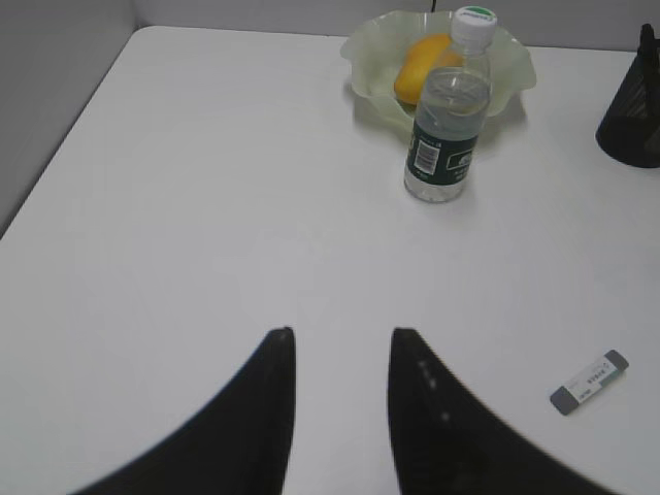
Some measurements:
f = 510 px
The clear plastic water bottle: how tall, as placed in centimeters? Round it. 17
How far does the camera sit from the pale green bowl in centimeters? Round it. 60
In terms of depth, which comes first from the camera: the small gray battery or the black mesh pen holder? small gray battery
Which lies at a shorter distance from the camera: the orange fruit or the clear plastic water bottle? clear plastic water bottle
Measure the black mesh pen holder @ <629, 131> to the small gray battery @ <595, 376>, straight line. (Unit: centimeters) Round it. 27
